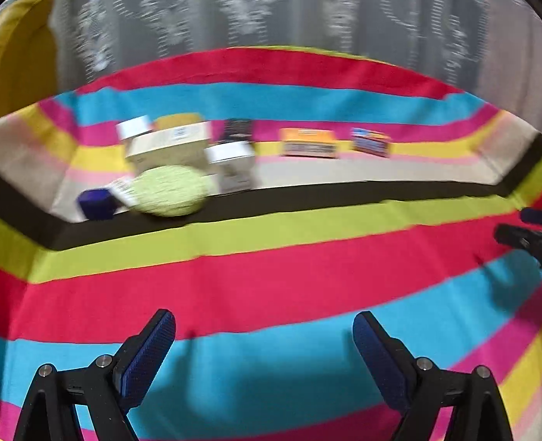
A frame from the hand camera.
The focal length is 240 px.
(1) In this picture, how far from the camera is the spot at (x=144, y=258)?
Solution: The spot at (x=144, y=258) sits about 17.8 cm away.
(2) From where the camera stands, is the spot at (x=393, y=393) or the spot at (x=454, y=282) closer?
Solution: That would be the spot at (x=393, y=393).
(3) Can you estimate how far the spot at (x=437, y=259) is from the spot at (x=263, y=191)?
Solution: roughly 18.6 cm
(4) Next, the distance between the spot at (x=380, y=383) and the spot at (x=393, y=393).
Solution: 1.1 cm or so.
